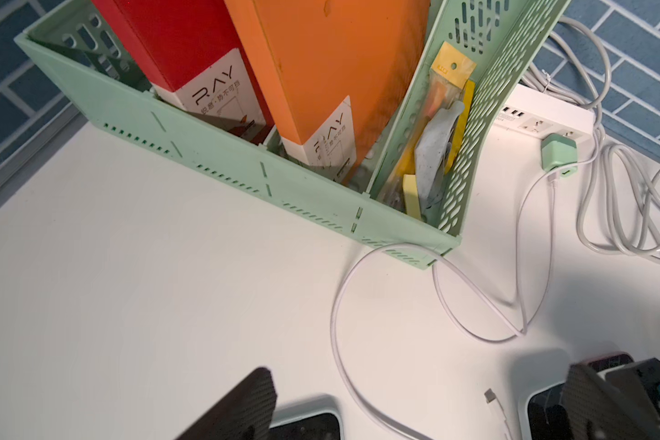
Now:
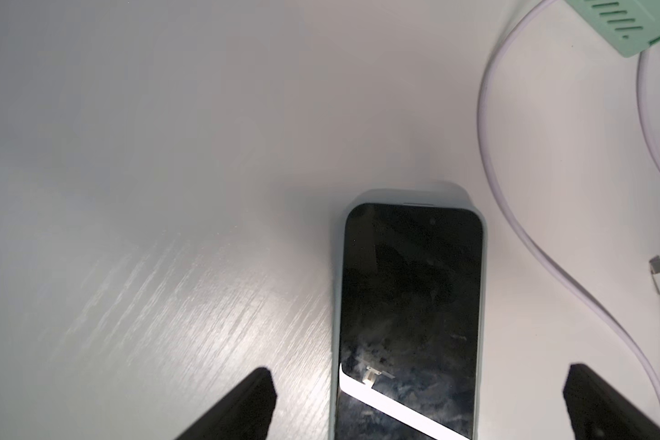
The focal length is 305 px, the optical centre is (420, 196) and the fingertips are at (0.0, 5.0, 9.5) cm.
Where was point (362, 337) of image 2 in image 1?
out of view
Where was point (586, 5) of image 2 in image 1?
[387, 252]
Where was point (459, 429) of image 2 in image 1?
out of view
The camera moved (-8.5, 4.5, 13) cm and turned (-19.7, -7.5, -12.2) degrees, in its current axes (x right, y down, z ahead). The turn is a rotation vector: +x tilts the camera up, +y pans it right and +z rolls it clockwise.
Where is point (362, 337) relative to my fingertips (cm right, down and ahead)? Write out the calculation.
Same point in image 1: out of view, so can't triangulate
Depth ≈ 14.3 cm
Right of the camera ≈ -2.7 cm
Down from the camera ≈ 6.1 cm
From the fingertips = (right, down, depth) - fingertips = (-2.7, 6.1, 14.3) - (0.0, 5.0, 9.5) = (-2.7, 1.1, 4.8) cm
Between the fingers? no
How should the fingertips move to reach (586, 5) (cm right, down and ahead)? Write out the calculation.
Same point in image 1: (387, 252)
Lens distortion: small
Without the rotation = (387, 252) rotated by (19.7, 7.5, 12.2) degrees = (427, 143)
Parallax in x = 427 - 586 = -159 px
Pixels from centre = 427 - 420 = 7 px
Depth = (focal length * move right - pixels from centre * move ahead) / parallax = (305 * (-8.5) - 7 * 13) / (-159) = (-2592.5 - 91) / (-159) = -2683.5 / (-159) = 16.9 cm
Right of the camera ≈ 9.2 cm
Down from the camera ≈ -10.0 cm
From the fingertips = (right, down, depth) - fingertips = (9.2, -10.0, 16.9) - (0.0, 5.0, 9.5) = (9.2, -15.0, 7.4) cm
Between the fingers? no
